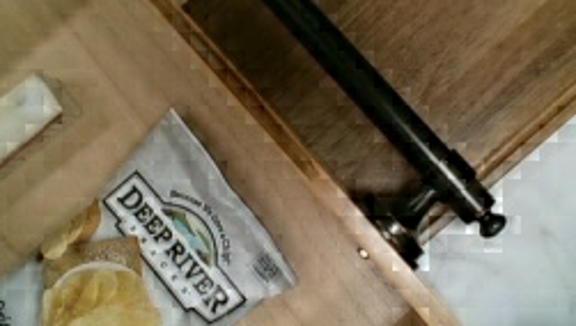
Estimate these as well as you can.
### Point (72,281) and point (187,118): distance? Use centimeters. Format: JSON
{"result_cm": 11.8}

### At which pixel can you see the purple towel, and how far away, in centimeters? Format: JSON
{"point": null, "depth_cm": null}

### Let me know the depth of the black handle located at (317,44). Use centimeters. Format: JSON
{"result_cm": 38.8}

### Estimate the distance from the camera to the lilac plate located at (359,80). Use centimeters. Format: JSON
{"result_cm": null}

